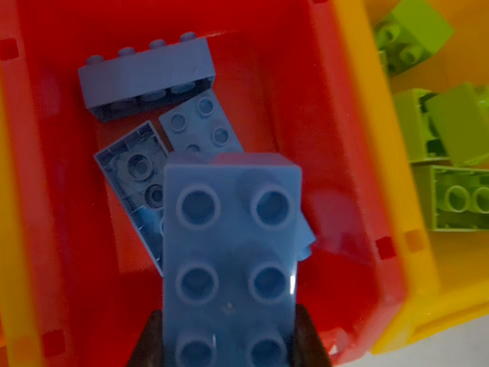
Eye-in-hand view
Alignment to the blue lego at (132, 161), two components please: lateral and vertical.
A. 3.8 cm to the left / 0.5 cm up B. 3.8 cm to the right / 0.5 cm up
A.
How far off are the gripper fingertips from the studs-up blue brick at (215, 340) in centimeters?
2.4 cm
Tell me how far into the scene the blue lego at (132, 161) sits, measured from the camera.
A. 36.3 cm B. 16.6 cm C. 79.0 cm D. 172.1 cm
B.
